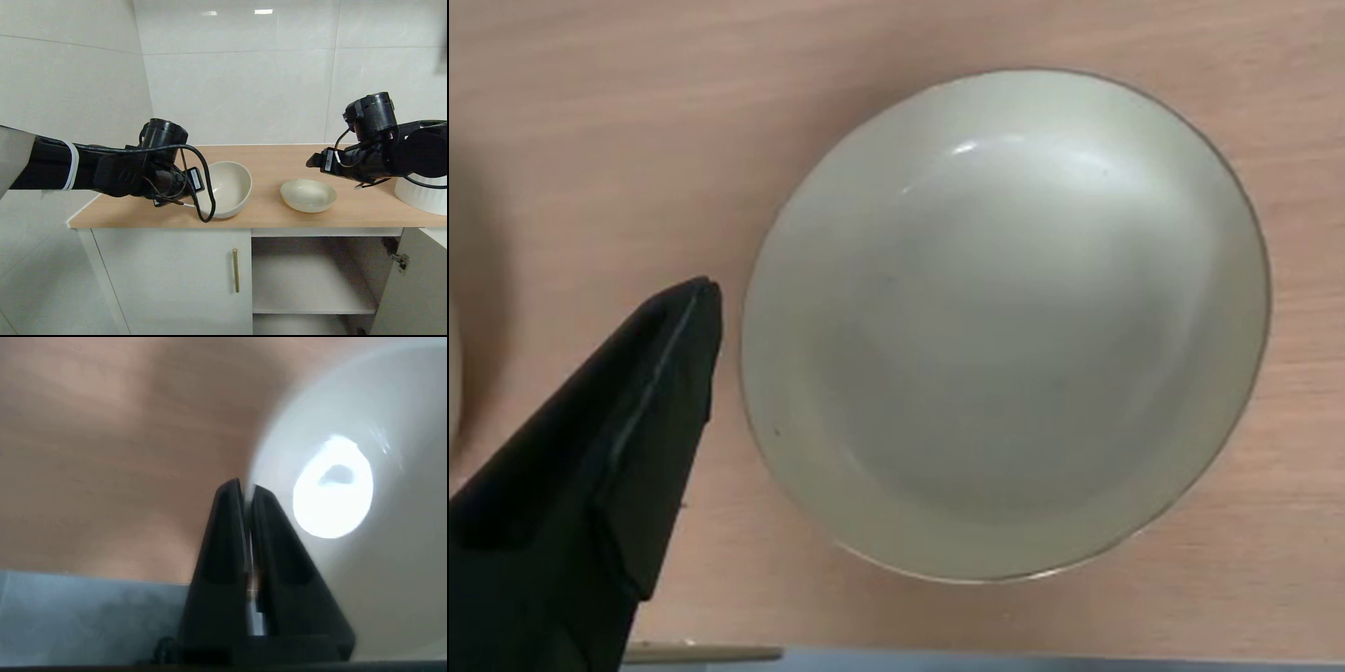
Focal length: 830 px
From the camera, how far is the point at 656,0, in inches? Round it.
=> 13
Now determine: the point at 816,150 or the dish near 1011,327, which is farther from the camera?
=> point at 816,150
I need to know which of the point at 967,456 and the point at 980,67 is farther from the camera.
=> point at 980,67
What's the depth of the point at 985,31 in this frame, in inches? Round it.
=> 11
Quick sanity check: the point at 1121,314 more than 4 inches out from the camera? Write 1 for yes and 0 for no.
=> 1
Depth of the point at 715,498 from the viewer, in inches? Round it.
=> 10
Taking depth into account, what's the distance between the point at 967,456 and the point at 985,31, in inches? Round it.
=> 6
